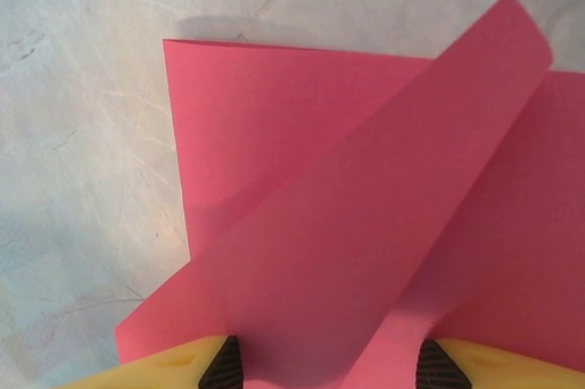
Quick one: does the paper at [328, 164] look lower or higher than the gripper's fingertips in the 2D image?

The paper at [328, 164] is higher in the 2D image.

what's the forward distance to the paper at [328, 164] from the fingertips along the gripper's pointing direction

Looks like 5 mm.

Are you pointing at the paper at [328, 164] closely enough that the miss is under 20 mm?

Nope

